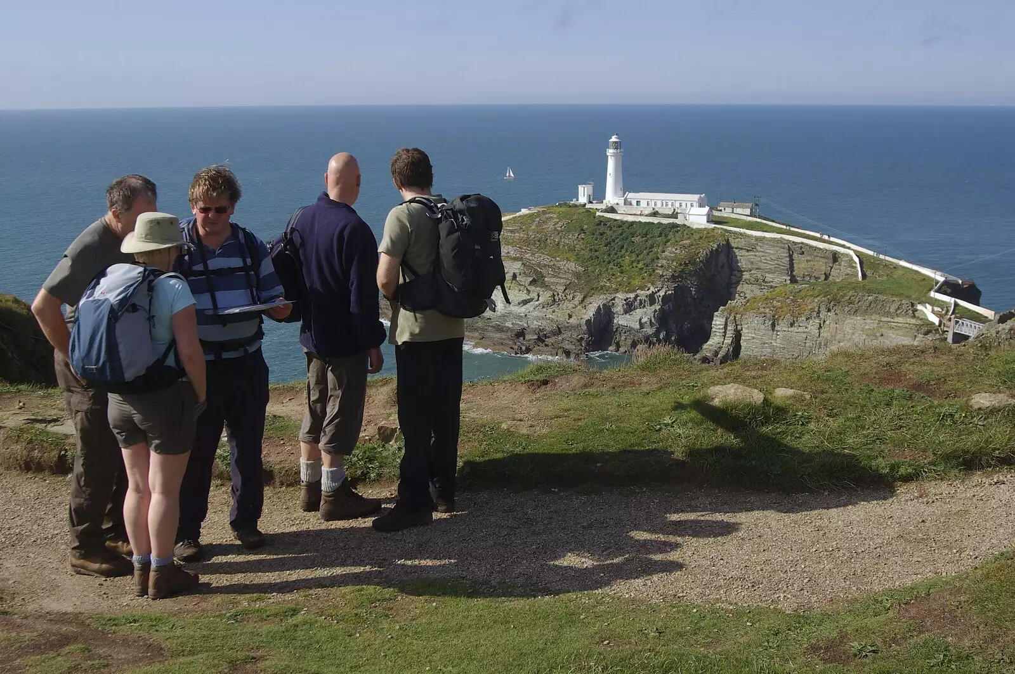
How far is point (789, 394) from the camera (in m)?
8.102
